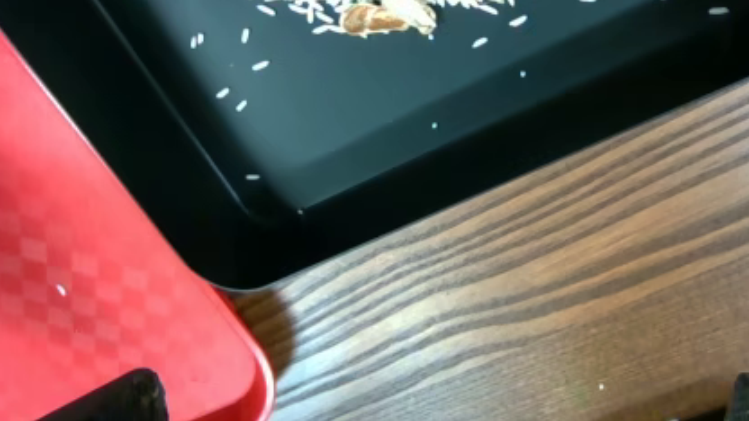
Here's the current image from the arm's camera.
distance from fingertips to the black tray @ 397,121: 15.5 cm
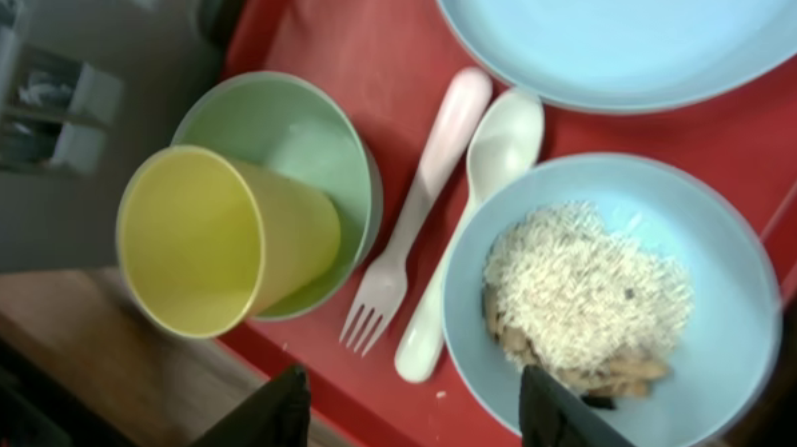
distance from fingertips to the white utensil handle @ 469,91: 15.9 cm
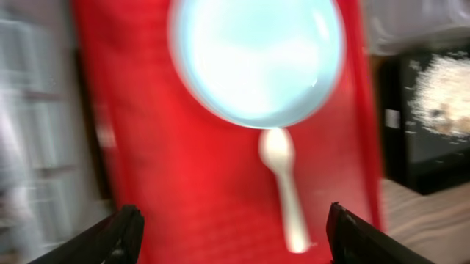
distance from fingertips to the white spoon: 17.9 cm
